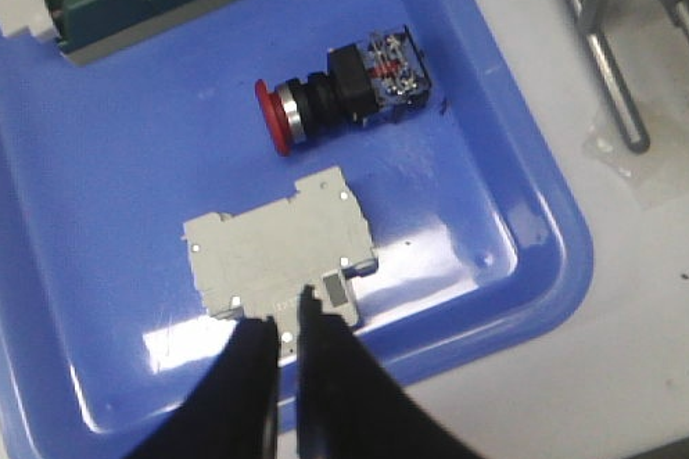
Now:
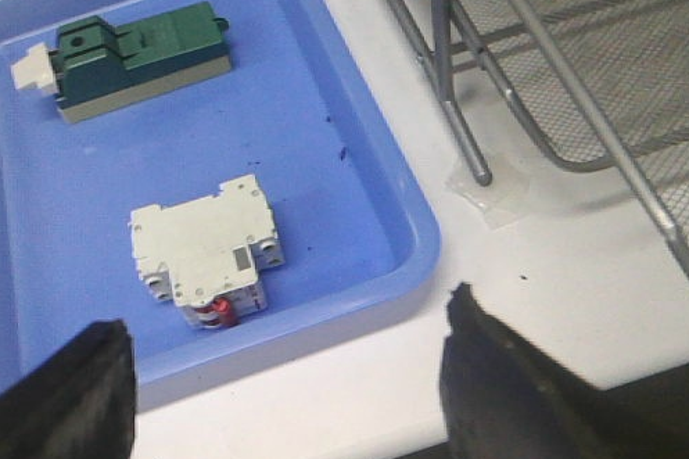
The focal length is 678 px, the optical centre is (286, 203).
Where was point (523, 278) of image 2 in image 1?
[685, 277]
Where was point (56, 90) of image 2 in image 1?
[56, 35]
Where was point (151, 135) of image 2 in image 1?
[187, 82]
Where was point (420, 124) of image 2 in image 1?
[546, 57]
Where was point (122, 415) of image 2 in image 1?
on the gripper
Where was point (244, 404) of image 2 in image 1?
hidden
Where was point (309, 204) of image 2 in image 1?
[404, 182]
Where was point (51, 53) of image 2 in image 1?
out of view
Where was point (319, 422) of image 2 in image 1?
out of view
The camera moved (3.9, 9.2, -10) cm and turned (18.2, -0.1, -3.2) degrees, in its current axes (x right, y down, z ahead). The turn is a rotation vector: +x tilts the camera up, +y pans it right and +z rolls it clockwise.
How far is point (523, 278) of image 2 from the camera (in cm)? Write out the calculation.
Match in image 1: (685, 277)
Lens distortion: small
Corrected for the turn = (685, 277) rotated by (-18.2, 0.1, 3.2) degrees = (714, 537)
Disparity in y = 537 − 278 = 259 px
Pixels from centre = 537 − 203 = 334 px
Depth = (focal length × move down − pixels from centre × move ahead) / disparity = (678 × 9.2 − 334 × (-10)) / 259 = (6237.6 − (-3340)) / 259 = 9577.6 / 259 = 37.0 cm
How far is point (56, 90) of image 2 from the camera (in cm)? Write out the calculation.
Match in image 1: (56, 35)
Lens distortion: small
Corrected for the turn = (56, 35) rotated by (-18.2, 0.1, 3.2) degrees = (68, 242)
Disparity in y = 242 − 90 = 152 px
Pixels from centre = 242 − 203 = 39 px
Depth = (focal length × move down − pixels from centre × move ahead) / disparity = (678 × 9.2 − 39 × (-10)) / 152 = (6237.6 − (-390)) / 152 = 6627.6 / 152 = 43.6 cm
